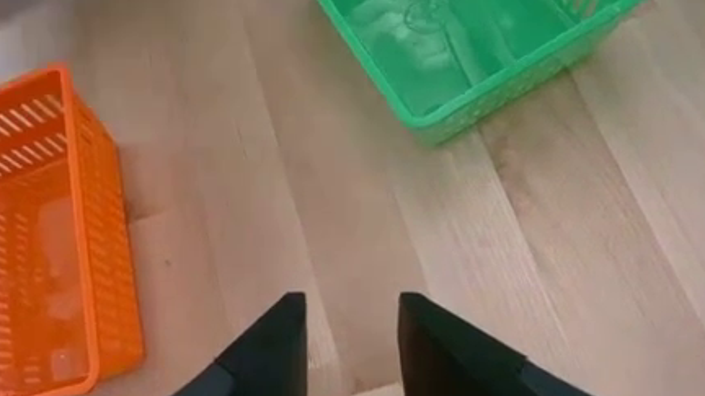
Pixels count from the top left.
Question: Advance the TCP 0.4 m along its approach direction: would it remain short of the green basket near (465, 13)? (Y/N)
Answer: N

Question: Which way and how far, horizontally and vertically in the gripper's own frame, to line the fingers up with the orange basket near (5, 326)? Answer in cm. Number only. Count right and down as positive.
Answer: (-17.2, 8.8)

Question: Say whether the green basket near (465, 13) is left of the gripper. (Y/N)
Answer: N

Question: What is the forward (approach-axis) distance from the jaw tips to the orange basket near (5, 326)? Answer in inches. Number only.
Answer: 5.8

